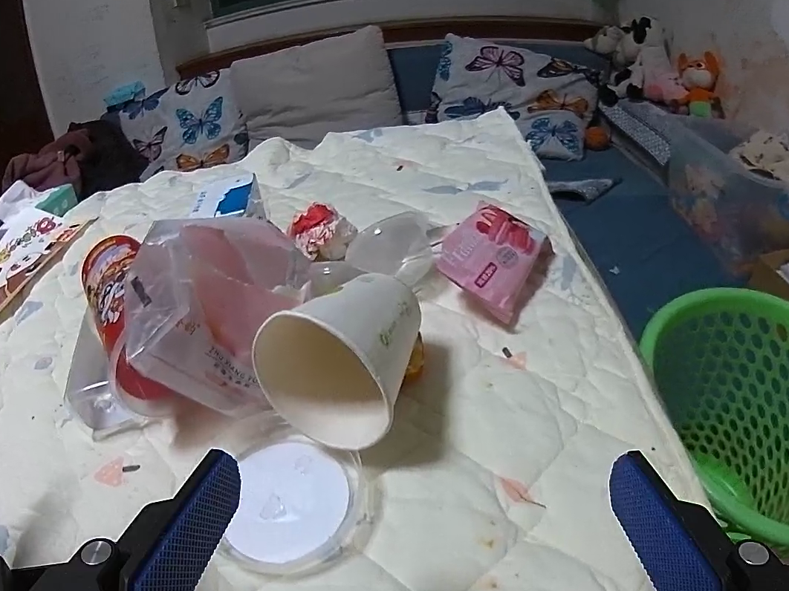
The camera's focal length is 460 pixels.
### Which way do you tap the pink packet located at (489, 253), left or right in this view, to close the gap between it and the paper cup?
Left

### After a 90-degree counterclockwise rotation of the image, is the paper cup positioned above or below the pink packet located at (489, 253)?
Below

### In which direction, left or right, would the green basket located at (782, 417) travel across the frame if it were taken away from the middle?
Right

